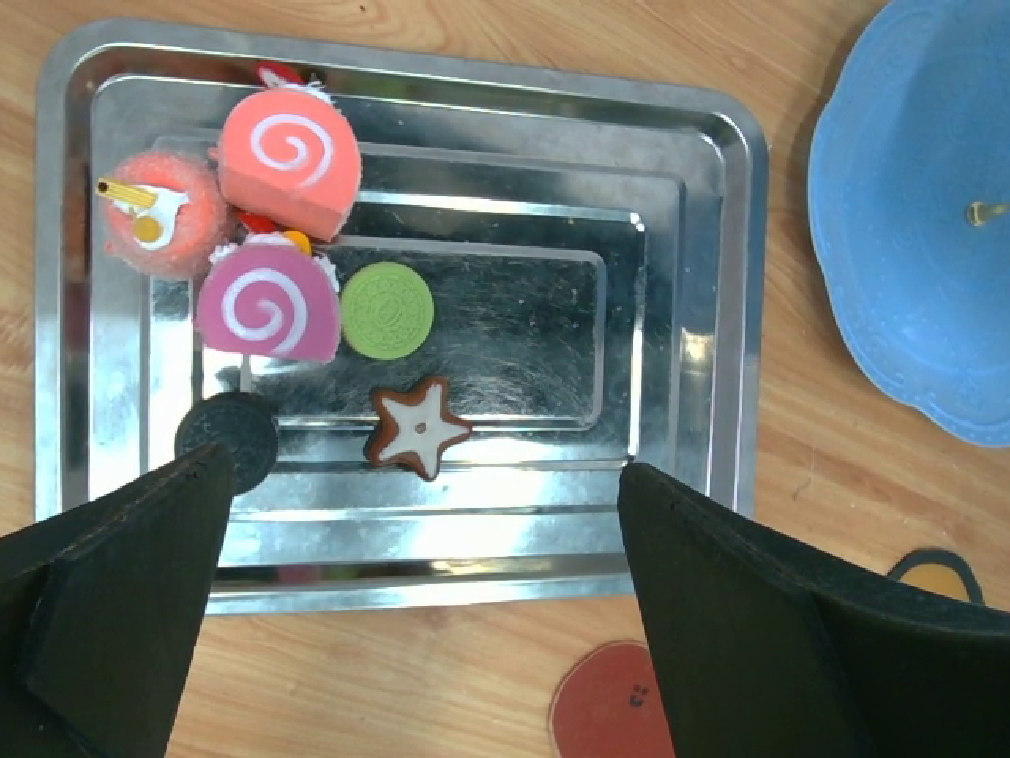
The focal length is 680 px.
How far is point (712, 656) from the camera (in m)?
0.099
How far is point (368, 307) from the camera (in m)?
0.315
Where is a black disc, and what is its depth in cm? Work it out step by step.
Location: (231, 419)
Edges: (193, 408), (274, 463)
Size in the image = √((274 - 193)² + (463 - 408)²) = 98 px
Actual size ≈ 4.3 cm
Depth = focal length · actual size / size in the image = 680 · 4.3 / 98 = 29.8 cm
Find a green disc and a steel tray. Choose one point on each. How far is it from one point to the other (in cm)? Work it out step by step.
Green disc: pixel (384, 299), depth ≈ 31.7 cm
Steel tray: pixel (565, 188), depth ≈ 34.2 cm
Offset across the image ≈ 10.7 cm
Depth offset = 34.2 - 31.7 = 2.5 cm
Total distance = √(offset across the image² + depth offset²) = √(10.7² + 2.5²) = 11.0 cm
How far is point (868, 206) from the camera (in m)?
0.373
